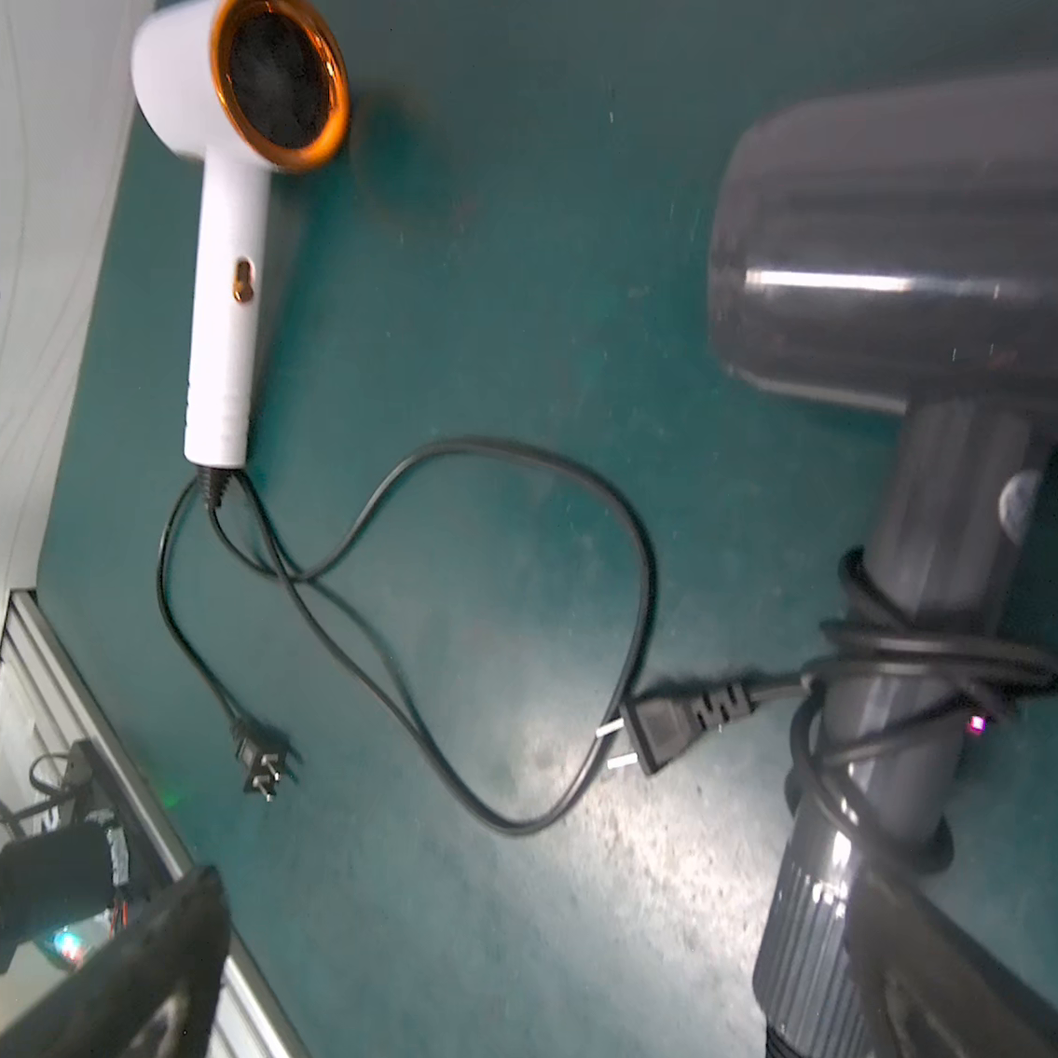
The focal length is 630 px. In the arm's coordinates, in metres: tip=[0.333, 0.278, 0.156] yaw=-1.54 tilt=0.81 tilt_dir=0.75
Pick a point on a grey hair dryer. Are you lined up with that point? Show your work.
Grey hair dryer: pixel (1017, 242)
Where the gripper would land if it went straight down: (775, 749)
Error right in the image ≈ 0.069 m
Error up in the image ≈ 0.114 m
Image right, in the arm's axes = (cos(yaw), sin(yaw)) = (cos(-1.54), sin(-1.54)) = (0.031, -1.000)
Image up, in the arm's axes = (-sin(yaw), cos(yaw)) = (1.000, 0.031)
Move = error right × image right + error up × image up = 0.069 × (0.031, -1.000) + 0.114 × (1.000, 0.031) = (0.116, -0.065) m
New position = tip + move = (0.333, 0.278) + (0.116, -0.065) = (0.449, 0.213) m
Distance to move = √(0.116² + (-0.065)²) = 0.133 m
Lined up (within 0.02 m)? 0.133 ≥ 0.02, so no
